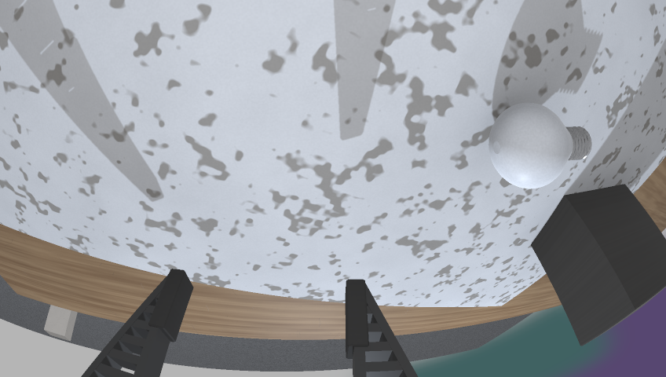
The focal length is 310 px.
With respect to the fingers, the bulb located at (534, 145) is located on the right.
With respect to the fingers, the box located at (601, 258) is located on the right.
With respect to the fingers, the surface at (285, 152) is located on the right.
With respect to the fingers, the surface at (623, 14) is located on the right.
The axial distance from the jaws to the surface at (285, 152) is 0.8 in.
